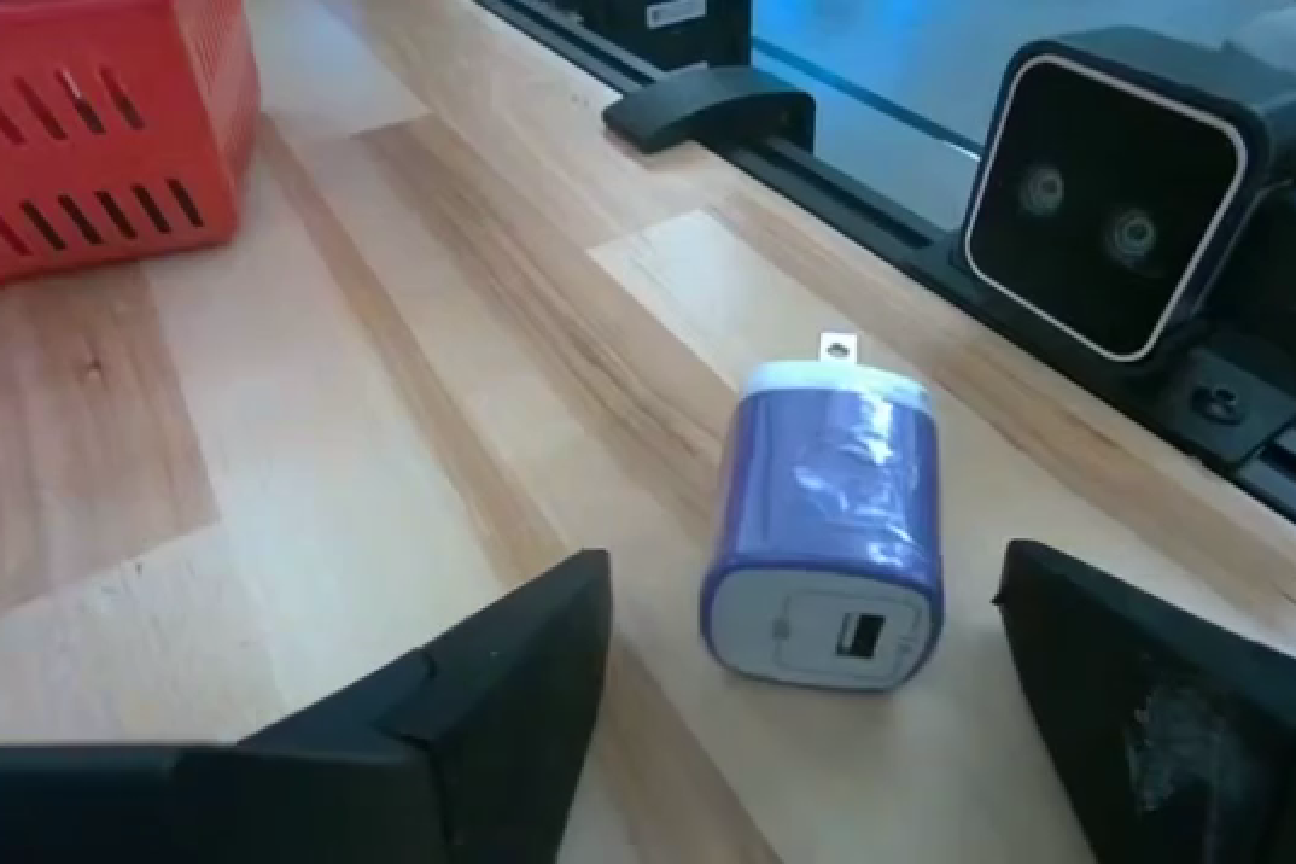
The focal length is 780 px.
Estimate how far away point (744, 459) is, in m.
0.101
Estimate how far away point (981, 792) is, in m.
0.097
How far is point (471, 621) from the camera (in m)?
0.080
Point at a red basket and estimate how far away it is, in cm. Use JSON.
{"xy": [114, 88], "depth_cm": 15.6}
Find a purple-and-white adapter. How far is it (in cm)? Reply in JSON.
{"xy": [821, 590], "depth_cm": 9.0}
